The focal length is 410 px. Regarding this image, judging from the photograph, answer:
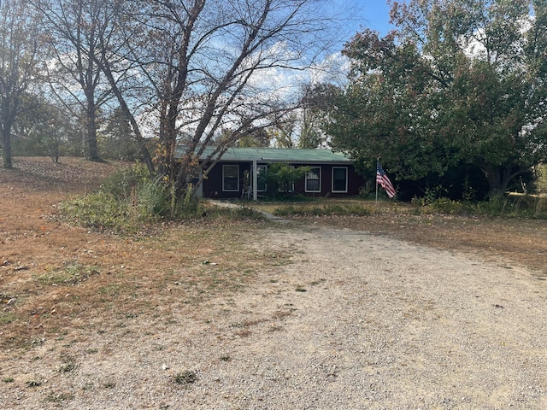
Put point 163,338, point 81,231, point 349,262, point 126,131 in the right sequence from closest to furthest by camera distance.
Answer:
1. point 163,338
2. point 349,262
3. point 81,231
4. point 126,131

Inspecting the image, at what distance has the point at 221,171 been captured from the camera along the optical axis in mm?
20609

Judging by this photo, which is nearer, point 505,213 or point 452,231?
point 452,231

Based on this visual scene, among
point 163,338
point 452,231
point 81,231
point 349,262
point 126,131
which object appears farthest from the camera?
point 126,131

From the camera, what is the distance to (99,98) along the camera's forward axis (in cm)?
1527

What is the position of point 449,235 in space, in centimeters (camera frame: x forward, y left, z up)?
(998, -425, -73)

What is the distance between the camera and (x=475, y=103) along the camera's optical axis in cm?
1441

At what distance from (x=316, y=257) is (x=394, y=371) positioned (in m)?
4.11

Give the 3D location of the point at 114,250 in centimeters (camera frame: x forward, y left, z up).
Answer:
(702, 270, -78)

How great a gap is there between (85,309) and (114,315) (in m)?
0.36

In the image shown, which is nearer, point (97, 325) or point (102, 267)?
point (97, 325)

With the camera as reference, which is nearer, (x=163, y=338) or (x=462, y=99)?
(x=163, y=338)

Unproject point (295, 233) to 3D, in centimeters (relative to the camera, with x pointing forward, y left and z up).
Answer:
(991, -52, -69)

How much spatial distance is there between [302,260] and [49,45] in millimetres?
12483

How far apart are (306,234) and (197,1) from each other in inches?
299

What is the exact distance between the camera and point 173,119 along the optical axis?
12156 mm

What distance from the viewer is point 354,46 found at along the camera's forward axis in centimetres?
1702

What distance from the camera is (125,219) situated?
33.4ft

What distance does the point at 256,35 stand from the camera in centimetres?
1272

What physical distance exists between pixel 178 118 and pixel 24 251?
668 centimetres

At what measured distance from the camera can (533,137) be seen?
14797 millimetres

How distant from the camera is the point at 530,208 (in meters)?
15.1

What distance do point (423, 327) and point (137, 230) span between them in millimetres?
7085
